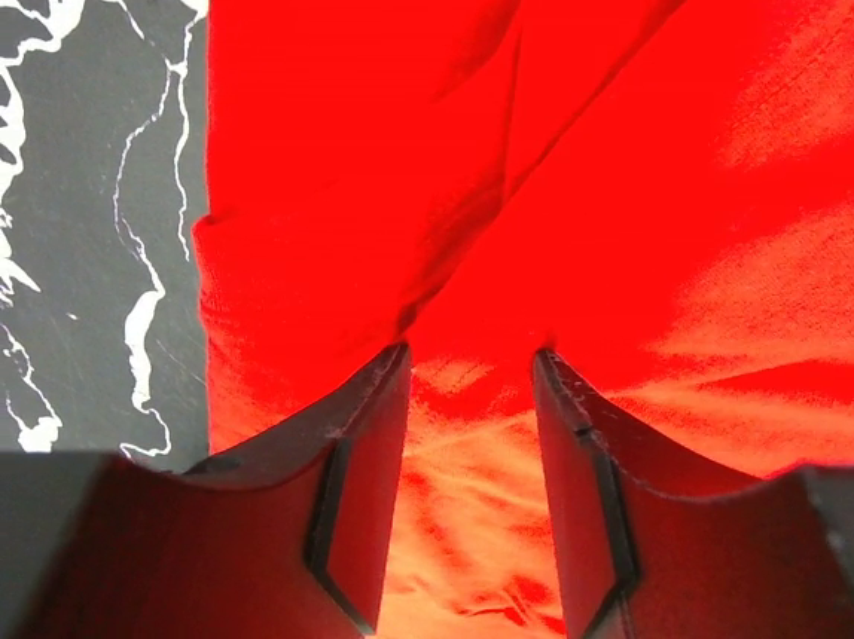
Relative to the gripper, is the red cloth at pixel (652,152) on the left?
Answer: Nope
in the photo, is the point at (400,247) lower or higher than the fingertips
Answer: Higher
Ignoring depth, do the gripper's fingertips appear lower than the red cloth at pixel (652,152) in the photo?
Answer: Yep
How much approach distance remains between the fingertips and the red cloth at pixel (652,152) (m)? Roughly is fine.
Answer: Approximately 0.01 m
